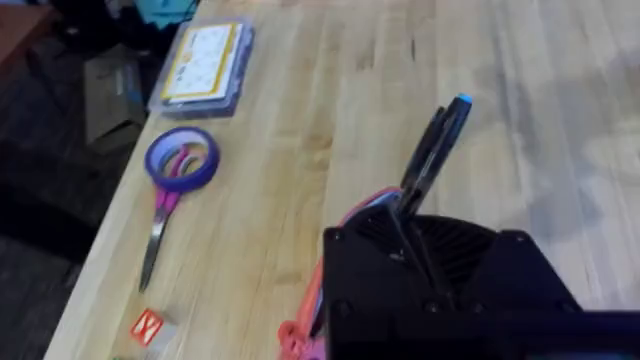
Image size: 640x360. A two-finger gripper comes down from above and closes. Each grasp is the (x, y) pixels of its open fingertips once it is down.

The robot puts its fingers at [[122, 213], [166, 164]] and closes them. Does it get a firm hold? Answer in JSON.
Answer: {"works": false, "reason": "finger_hits_object"}

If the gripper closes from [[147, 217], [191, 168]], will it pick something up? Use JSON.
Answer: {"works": true}

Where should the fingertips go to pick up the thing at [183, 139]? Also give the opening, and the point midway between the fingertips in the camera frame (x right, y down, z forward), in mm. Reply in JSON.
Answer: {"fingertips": [[148, 182], [195, 165]], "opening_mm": 72, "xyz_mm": [-207, -14, 518]}

